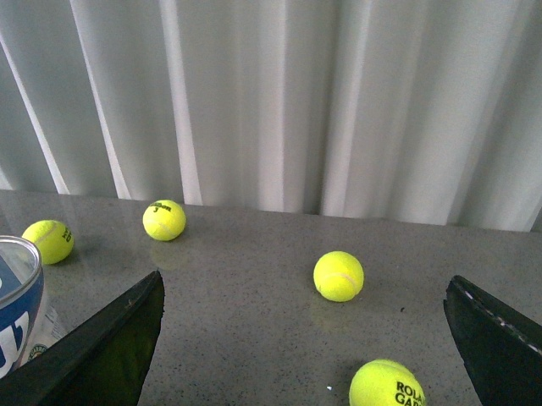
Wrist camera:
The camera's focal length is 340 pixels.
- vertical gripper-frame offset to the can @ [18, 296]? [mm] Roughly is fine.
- Move 83 millimeters down.
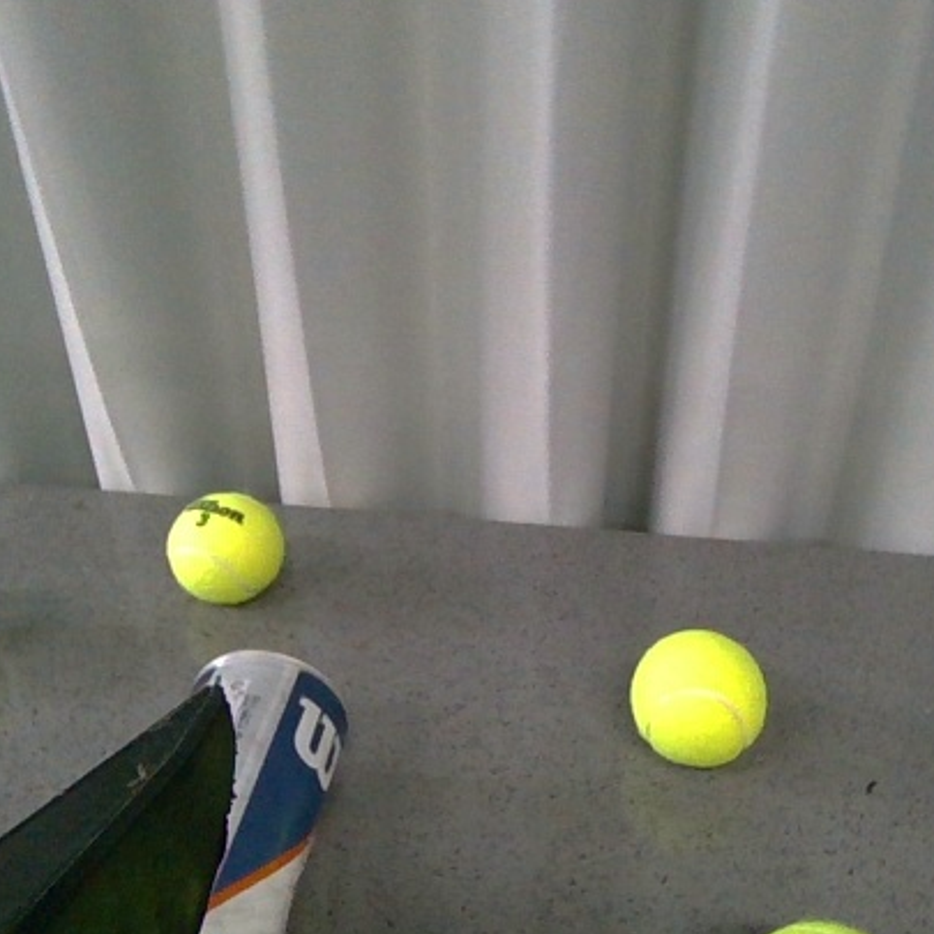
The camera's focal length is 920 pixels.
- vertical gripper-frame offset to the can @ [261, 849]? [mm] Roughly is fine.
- Move 218 millimeters down.
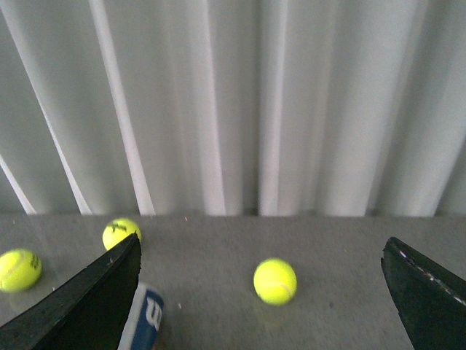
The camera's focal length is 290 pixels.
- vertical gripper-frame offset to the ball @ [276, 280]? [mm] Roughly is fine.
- Move 285 millimeters down.
